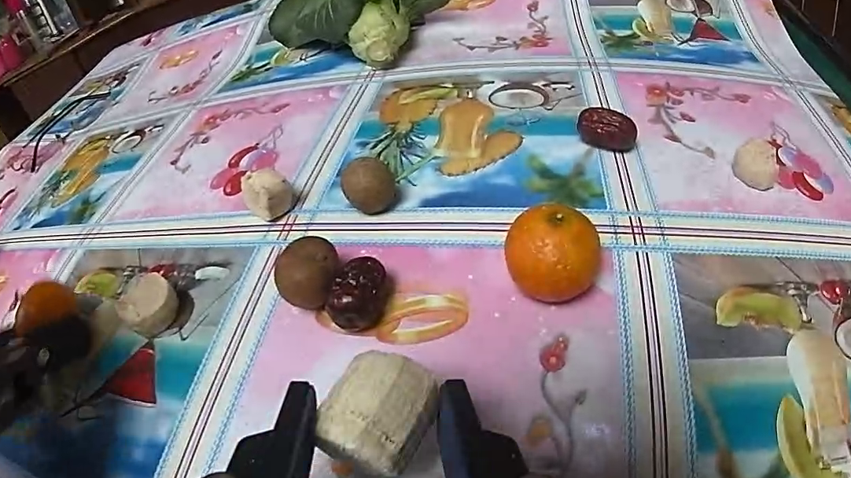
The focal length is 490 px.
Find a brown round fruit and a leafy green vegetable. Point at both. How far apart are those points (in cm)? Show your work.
Brown round fruit: at (306, 269), depth ~ 16.0 cm
Leafy green vegetable: at (367, 2), depth ~ 28.8 cm
Difference across the image ~ 18.1 cm
Depth difference = 28.8 - 16.0 = 12.8 cm
Distance = sqrt(difference across the image**2 + depth difference**2) = sqrt(18.1**2 + 12.8**2) = 22.2 cm
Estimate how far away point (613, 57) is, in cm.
25.6
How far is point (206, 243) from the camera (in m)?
0.217
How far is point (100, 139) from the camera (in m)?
0.363
